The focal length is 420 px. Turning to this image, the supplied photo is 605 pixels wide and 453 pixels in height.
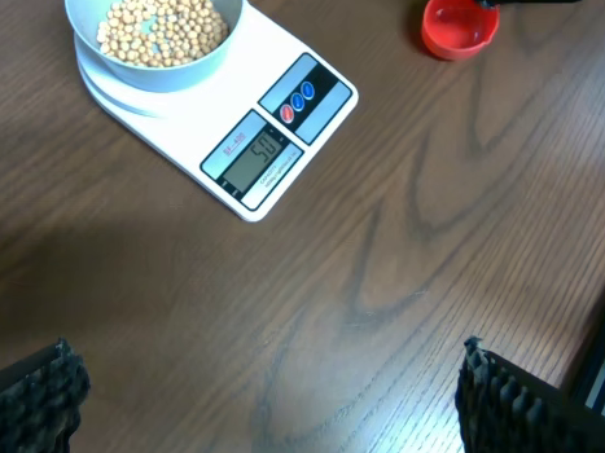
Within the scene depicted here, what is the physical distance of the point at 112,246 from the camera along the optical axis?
12.17 inches

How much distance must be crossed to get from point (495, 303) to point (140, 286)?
283 millimetres

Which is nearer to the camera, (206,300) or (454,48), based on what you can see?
(206,300)

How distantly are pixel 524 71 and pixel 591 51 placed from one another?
8.8 centimetres

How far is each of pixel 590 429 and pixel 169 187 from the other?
30.9 cm

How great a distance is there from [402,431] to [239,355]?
0.13m

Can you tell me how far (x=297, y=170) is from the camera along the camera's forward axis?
33.9 cm

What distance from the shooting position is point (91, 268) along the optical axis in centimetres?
30.2

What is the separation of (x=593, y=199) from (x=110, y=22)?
0.44 metres

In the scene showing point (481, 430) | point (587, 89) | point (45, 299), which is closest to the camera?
point (481, 430)

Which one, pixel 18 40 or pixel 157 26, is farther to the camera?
pixel 18 40

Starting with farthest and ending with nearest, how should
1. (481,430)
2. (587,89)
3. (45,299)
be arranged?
1. (587,89)
2. (45,299)
3. (481,430)

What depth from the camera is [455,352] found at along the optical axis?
1.106ft

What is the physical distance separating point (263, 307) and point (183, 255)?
0.239 ft

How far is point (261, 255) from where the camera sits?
32.9 centimetres

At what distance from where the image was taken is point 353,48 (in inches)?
15.69

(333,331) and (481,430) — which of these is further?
(333,331)

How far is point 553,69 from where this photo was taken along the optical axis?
17.13 inches

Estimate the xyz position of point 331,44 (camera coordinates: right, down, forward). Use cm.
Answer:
(2.6, -17.1, 39.5)

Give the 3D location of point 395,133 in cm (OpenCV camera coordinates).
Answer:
(8.2, -8.3, 38.1)

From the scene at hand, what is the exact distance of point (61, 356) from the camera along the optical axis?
0.293ft

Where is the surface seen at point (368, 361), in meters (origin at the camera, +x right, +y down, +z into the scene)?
(0.049, 0.102, 0.322)

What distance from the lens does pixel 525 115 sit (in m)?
0.41
